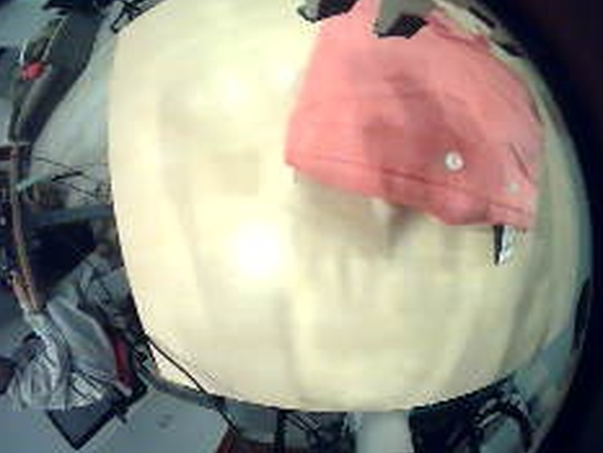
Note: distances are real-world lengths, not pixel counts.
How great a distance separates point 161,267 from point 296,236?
0.193 metres

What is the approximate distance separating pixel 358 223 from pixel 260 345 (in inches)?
7.52

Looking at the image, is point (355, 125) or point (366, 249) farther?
point (366, 249)

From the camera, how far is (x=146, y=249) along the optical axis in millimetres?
217

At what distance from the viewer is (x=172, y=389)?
3.475 feet

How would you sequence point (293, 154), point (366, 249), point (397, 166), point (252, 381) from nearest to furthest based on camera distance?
point (397, 166), point (293, 154), point (366, 249), point (252, 381)

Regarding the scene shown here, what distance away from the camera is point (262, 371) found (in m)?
0.222

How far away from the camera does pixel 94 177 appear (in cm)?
102.3

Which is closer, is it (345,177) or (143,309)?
(345,177)

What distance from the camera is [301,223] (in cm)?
20.2

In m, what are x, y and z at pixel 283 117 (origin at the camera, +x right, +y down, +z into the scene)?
(-0.014, -0.114, 0.193)

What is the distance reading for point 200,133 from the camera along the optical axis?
19.9 centimetres

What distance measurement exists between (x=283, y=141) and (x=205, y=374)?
357 mm

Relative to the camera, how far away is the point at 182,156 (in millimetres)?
203

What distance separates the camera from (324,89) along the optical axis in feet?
0.458

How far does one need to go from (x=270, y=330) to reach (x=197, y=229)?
0.509 ft

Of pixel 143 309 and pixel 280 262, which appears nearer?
pixel 280 262

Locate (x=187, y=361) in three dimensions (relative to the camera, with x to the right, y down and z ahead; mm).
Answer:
(-178, 223, 232)

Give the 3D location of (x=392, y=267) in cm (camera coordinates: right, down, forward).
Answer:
(9.7, 4.0, 20.1)

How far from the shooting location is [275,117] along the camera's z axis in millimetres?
194

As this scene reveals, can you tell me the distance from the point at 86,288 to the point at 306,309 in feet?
3.236

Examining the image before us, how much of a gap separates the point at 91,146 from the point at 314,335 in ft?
7.028

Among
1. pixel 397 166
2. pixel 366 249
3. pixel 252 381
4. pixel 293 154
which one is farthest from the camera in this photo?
pixel 252 381
